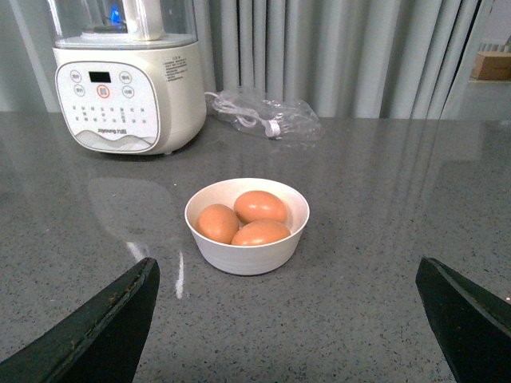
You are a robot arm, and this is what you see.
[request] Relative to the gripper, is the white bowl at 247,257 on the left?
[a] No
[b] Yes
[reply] [b]
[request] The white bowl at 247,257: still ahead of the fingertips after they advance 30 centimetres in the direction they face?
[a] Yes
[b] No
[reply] [b]
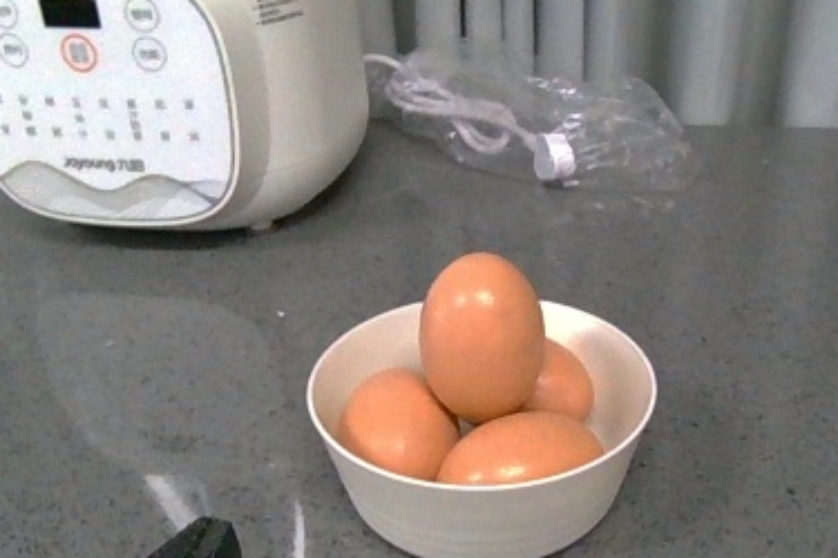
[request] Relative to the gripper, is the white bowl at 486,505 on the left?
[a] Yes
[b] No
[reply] [a]
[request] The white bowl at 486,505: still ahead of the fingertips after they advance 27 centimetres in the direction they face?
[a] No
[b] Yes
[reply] [a]
